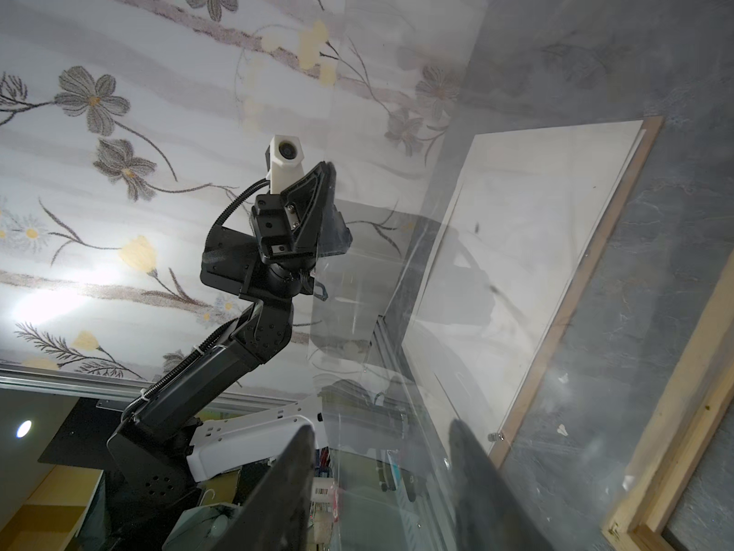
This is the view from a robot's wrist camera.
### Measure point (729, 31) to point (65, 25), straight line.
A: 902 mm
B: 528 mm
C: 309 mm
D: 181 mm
A: 902 mm

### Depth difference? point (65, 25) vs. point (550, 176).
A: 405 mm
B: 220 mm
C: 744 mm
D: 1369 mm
B: 220 mm

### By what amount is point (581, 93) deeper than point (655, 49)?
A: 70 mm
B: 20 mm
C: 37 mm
A: 70 mm

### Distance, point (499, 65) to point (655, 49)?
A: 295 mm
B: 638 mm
A: 295 mm

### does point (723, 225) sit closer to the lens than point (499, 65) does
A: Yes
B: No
A: Yes

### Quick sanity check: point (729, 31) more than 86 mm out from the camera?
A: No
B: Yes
B: Yes

